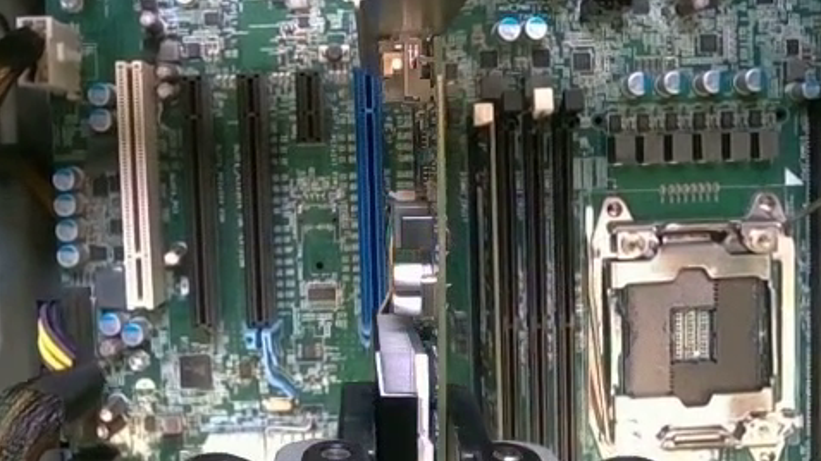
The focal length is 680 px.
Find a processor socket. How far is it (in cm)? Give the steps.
Location: (692, 334)
Opposite edges: (589, 337), (796, 332)
Span in pixels = sqrt((796 - 589)**2 + (337 - 332)**2) = 207 px
Real span ~ 7.6 cm
Depth = focal length * real span / span in pixels = 680 * 7.6 / 207 = 25.0 cm
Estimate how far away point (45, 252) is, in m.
0.24
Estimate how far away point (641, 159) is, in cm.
24.0
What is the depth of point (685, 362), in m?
0.24
